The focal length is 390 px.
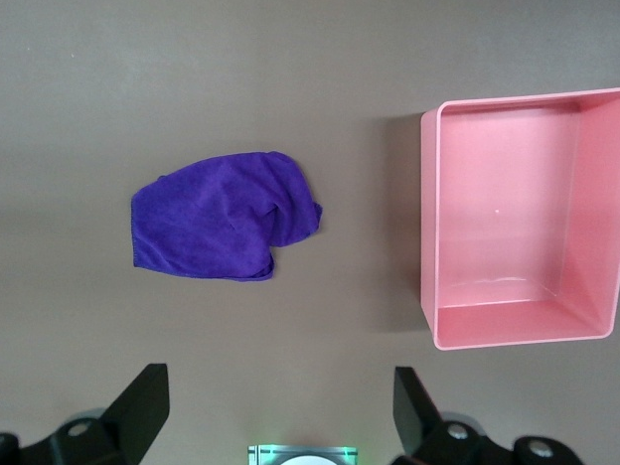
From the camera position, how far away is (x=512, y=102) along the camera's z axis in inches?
18.81

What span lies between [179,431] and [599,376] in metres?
0.736

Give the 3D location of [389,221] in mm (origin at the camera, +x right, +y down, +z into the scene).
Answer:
(119, -17, 573)

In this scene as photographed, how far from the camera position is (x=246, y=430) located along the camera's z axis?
67.9 cm

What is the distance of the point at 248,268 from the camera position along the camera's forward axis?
58.2cm

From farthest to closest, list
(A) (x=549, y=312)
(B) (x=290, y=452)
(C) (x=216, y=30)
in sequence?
1. (B) (x=290, y=452)
2. (A) (x=549, y=312)
3. (C) (x=216, y=30)

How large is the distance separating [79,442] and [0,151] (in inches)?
23.97

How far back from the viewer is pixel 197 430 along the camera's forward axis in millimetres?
679

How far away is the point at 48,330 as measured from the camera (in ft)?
2.041

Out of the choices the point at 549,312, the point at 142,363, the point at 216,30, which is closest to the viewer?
the point at 216,30

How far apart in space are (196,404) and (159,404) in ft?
1.932

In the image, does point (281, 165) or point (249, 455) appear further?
point (249, 455)

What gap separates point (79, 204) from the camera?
0.565m

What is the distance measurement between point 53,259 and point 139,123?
10.10 inches

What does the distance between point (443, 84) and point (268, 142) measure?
252 millimetres

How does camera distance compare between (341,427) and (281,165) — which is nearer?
(281,165)

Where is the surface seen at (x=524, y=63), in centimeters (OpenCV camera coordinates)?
(28.8, -22.8, 51.3)

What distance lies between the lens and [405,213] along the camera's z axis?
1.869ft

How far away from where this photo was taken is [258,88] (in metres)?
0.522

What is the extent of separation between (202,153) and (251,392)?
407mm

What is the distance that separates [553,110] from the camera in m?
0.530

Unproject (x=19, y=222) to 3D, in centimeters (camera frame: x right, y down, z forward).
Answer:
(-43.6, -1.6, 57.2)

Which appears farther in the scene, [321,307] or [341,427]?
[341,427]
